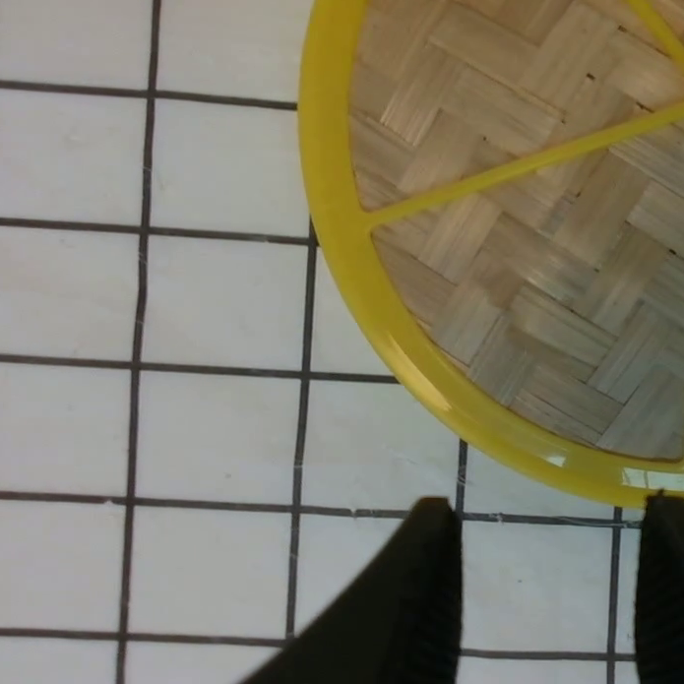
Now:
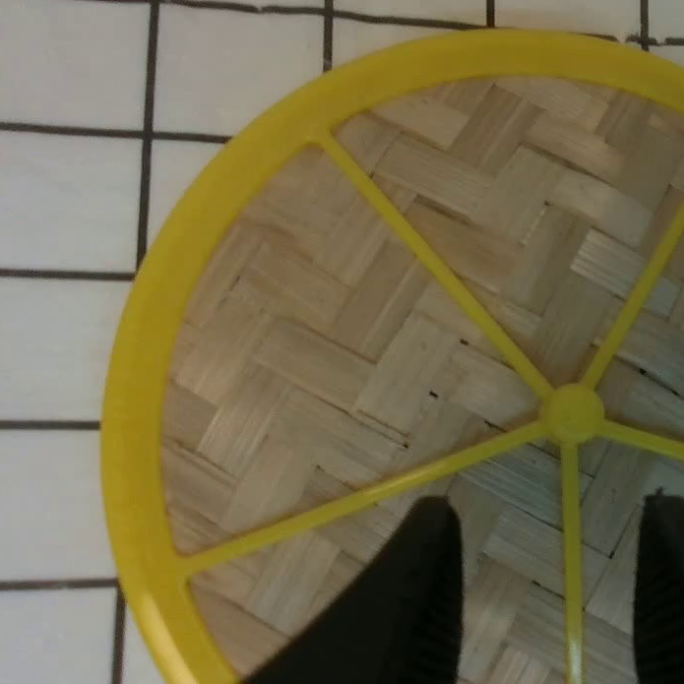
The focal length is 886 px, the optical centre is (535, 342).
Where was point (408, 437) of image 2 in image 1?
[566, 114]
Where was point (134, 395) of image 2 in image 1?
[326, 69]
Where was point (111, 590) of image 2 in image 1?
[304, 246]
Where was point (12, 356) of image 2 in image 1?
[220, 38]
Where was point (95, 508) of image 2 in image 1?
[291, 176]
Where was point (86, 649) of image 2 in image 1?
[284, 292]
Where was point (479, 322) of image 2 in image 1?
[637, 9]
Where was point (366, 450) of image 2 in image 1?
[528, 124]
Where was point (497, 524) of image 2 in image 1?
[642, 197]
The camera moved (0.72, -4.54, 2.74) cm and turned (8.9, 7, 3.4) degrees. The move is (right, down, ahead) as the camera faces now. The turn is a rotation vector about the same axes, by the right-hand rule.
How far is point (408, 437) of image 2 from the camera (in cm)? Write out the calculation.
In image 1: (566, 114)
Lens distortion: small
Without the rotation = (566, 114) rotated by (-8.9, -7, -3.4) degrees = (449, 257)
Parallax in y = 257 - 437 = -180 px
Pixels from centre = 257 - 342 = -85 px
Depth = (focal length · move down - pixels from centre · move ahead) / parallax = (886 · (-4.54) - (-85) · 2.74) / (-180) = (-4022.44 - (-232.9)) / (-180) = -3789.54 / (-180) = 21.1 cm
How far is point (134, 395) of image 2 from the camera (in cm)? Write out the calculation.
In image 1: (326, 69)
Lens distortion: small
Without the rotation = (326, 69) rotated by (-8.9, -7, -3.4) degrees = (205, 223)
Parallax in y = 223 - 395 = -172 px
Pixels from centre = 223 - 342 = -119 px
Depth = (focal length · move down - pixels from centre · move ahead) / parallax = (886 · (-4.54) - (-119) · 2.74) / (-172) = (-4022.44 - (-326.06)) / (-172) = -3696.38 / (-172) = 21.5 cm
